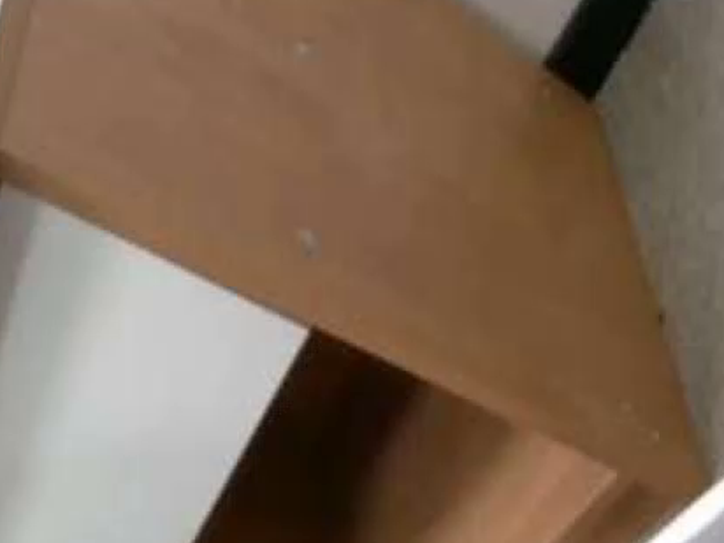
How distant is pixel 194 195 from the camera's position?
39.7 cm

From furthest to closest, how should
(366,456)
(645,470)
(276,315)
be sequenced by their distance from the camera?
(366,456), (645,470), (276,315)

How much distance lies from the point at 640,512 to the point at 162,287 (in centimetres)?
32.6

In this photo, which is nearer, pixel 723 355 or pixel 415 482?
pixel 723 355

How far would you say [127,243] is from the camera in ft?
1.241

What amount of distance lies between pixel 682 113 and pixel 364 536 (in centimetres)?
37.1

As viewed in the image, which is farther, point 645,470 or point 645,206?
point 645,206

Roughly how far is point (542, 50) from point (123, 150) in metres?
0.421

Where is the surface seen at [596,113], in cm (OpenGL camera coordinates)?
(19.6, 9.6, -71.5)

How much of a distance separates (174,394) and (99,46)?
0.423 ft

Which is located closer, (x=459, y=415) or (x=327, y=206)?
(x=327, y=206)

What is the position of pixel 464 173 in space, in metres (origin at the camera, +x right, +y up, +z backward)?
(0.065, 0.044, -0.545)

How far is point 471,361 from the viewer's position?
44.6cm

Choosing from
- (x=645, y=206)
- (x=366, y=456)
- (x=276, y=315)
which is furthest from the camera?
(x=366, y=456)

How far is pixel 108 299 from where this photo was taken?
393mm

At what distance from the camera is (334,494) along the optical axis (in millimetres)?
812

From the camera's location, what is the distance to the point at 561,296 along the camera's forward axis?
0.531 m

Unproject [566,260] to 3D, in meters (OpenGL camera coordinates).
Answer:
(0.135, 0.003, -0.559)

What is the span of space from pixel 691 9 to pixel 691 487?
288 mm

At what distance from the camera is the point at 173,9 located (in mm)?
464

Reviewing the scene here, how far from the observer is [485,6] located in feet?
2.257

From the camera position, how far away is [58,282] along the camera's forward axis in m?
0.386

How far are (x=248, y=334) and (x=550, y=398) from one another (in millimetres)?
172
